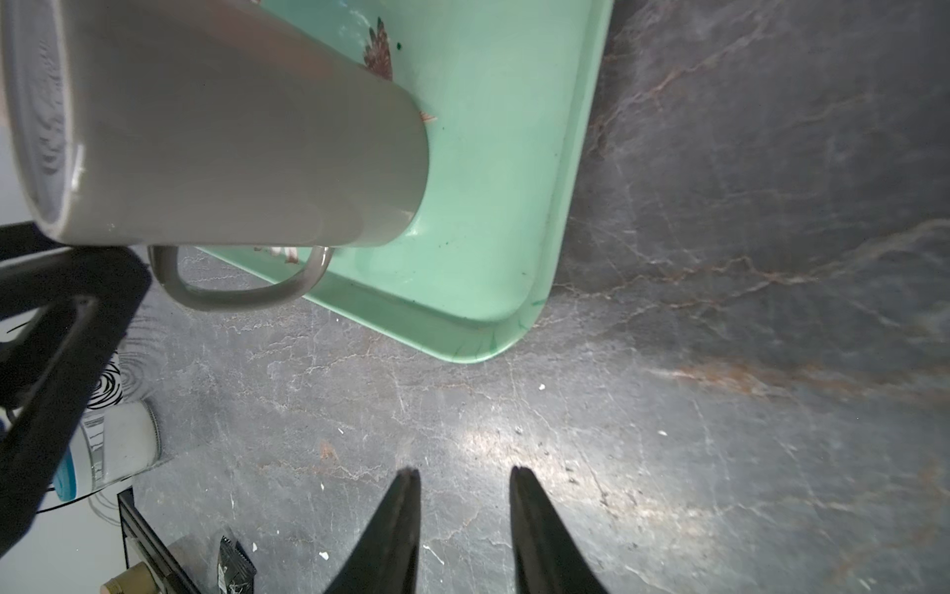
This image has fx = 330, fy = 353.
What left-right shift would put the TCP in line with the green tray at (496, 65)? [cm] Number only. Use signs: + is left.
-1.2
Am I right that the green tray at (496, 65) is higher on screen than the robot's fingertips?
yes
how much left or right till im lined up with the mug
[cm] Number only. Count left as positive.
+7.2
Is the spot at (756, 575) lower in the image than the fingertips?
yes
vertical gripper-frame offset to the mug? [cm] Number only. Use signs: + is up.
+8.6
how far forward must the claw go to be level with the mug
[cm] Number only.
3.5
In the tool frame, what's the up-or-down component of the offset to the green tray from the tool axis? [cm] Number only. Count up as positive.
+10.6
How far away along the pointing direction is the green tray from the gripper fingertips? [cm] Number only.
10.0
